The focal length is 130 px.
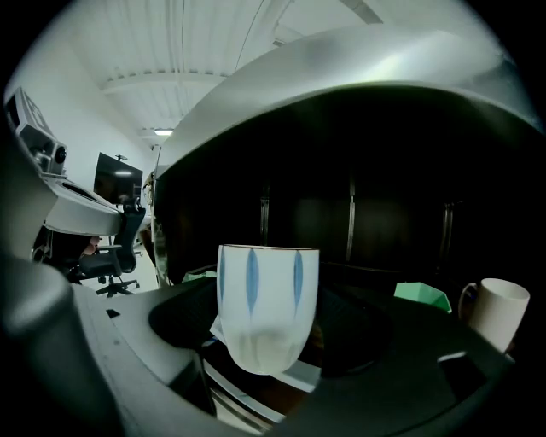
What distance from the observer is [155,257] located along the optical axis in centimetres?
22.7

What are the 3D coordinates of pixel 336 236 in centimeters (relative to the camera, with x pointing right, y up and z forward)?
(24.3, -7.3, 43.7)

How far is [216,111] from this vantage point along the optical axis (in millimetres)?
90

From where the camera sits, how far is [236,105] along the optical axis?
7.6cm

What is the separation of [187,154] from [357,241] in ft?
1.672

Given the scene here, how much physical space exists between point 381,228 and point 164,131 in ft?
11.032

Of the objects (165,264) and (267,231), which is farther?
(267,231)

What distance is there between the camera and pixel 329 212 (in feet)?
1.475

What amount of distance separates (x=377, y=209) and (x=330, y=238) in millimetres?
194

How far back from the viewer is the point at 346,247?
416 mm

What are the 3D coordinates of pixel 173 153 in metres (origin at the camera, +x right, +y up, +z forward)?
(-0.136, 0.090, 0.147)

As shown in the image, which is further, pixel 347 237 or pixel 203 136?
pixel 347 237

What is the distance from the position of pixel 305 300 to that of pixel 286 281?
0.018 metres

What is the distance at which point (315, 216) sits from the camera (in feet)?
1.571

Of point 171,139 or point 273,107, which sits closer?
point 273,107

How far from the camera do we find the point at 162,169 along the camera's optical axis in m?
0.181

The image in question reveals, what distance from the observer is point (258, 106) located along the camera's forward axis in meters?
0.066
